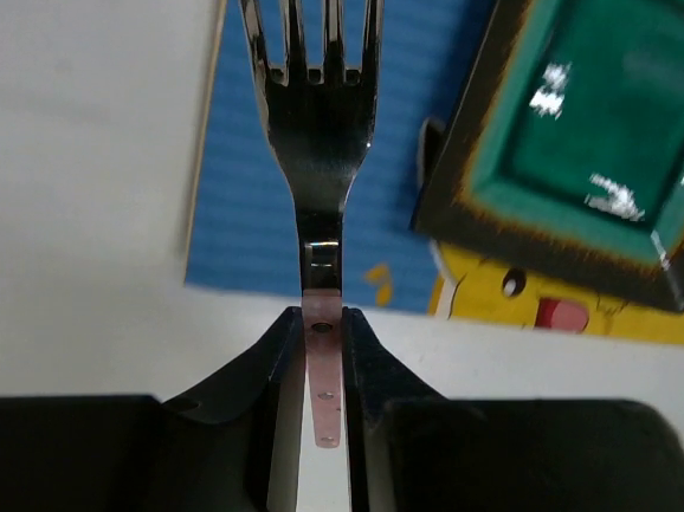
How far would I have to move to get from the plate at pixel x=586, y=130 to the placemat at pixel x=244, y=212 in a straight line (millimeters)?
About 192 mm.
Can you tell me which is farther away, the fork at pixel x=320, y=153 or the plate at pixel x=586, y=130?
The plate.
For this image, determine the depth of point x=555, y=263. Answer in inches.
About 11 in.
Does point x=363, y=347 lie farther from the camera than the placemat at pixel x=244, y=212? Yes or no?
No.
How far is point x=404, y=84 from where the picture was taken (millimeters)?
About 233 mm.
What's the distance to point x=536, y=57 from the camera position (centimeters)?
About 24 cm.
